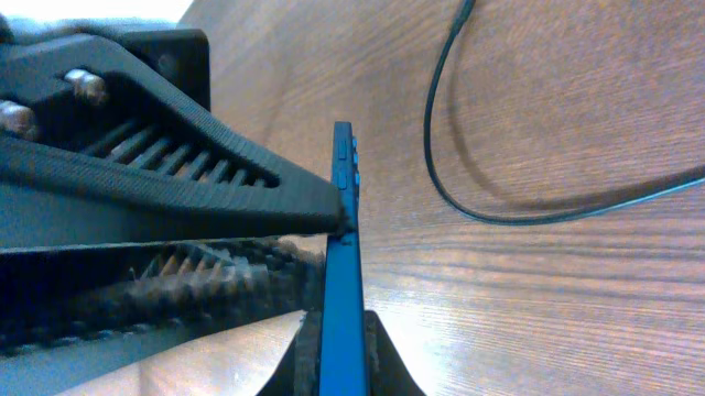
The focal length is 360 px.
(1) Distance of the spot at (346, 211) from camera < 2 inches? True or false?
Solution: false
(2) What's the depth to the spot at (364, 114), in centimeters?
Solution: 29.2 centimeters or so.
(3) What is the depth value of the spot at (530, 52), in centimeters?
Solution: The camera is 20.0 centimeters from the spot at (530, 52).
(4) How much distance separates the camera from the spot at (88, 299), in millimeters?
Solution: It's about 88 millimeters away.
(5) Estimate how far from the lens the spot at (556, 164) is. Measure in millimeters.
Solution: 190 millimeters.
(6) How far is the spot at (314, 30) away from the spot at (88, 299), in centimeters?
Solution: Roughly 31.4 centimeters.
